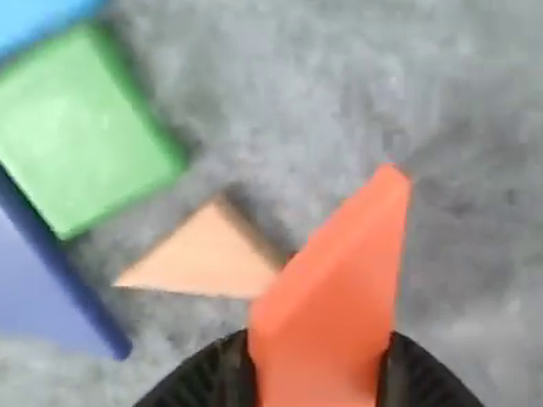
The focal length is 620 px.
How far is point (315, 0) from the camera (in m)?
0.128
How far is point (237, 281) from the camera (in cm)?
15.0
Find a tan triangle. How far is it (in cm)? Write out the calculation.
Position in the image: (204, 260)
Endpoints: (170, 233), (226, 297)
Apparent span = √((226 − 170)² + (297 − 233)²) = 85 px
Real span ≈ 2.1 cm
Depth = focal length × real span / apparent span = 620 × 2.1 / 85 = 15.3 cm
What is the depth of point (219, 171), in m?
0.145
